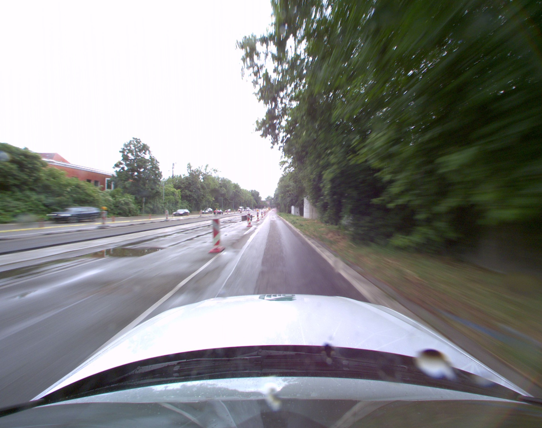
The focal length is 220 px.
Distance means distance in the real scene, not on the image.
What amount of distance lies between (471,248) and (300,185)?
2708cm

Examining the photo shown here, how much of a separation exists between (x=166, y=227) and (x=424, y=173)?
19.2 metres

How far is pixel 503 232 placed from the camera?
5.16 m

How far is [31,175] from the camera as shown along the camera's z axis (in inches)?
991

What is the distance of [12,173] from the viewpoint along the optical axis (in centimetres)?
2400

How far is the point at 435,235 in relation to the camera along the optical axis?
5526 millimetres

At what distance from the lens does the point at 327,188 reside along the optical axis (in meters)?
8.35

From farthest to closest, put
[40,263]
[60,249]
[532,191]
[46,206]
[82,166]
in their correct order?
[82,166], [46,206], [60,249], [40,263], [532,191]

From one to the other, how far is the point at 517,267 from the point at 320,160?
647cm

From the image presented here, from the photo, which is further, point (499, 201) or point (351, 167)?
point (351, 167)

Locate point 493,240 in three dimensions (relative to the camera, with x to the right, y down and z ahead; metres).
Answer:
(5.43, 0.64, 5.37)

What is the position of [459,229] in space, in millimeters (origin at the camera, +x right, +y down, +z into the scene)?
(5291, 431, 6190)

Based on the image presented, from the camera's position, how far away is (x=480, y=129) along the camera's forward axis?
123 inches

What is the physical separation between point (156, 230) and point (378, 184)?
15.7 meters

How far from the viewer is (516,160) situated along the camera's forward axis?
3280 millimetres

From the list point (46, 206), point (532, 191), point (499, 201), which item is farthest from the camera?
point (46, 206)

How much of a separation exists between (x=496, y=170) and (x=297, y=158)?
8332 millimetres

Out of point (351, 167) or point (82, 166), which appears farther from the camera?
point (82, 166)

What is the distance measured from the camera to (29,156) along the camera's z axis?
25122mm

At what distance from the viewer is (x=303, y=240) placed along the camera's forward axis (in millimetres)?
10878

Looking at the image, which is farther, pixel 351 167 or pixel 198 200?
pixel 198 200

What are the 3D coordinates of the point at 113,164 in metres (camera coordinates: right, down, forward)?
(-29.04, -8.98, 41.46)

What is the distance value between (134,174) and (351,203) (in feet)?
156
